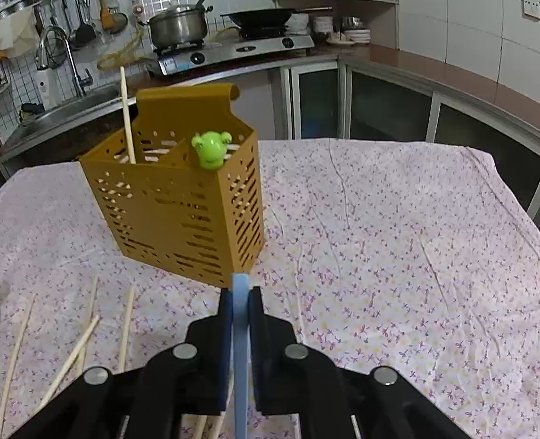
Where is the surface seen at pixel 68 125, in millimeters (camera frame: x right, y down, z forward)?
(-668, -321, 764)

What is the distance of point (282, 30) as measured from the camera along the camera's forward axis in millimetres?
1168

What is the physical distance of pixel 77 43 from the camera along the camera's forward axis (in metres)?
0.91

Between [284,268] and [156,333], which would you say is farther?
[284,268]

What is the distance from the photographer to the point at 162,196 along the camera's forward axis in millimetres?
216

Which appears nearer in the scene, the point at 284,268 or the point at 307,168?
the point at 284,268

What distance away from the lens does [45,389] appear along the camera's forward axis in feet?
0.57

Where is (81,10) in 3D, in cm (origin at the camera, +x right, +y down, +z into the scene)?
(-82.3, -96.8, 84.7)

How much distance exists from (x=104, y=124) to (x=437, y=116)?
4.076 ft

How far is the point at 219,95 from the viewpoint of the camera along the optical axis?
23.0 cm

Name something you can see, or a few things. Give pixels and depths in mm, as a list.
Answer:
- gold slotted utensil holder (181, 212): 221 mm
- green frog-topped utensil (210, 151): 168 mm
- pale blue spoon (240, 386): 112 mm
- single chopstick (127, 118): 271 mm

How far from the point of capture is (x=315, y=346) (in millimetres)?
219

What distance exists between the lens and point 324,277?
273mm

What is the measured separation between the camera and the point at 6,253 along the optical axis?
1.003 ft

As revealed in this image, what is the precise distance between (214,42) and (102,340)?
1.36 metres

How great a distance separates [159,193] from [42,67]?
1.11 m

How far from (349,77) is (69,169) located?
1225mm

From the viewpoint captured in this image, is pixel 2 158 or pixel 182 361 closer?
pixel 182 361
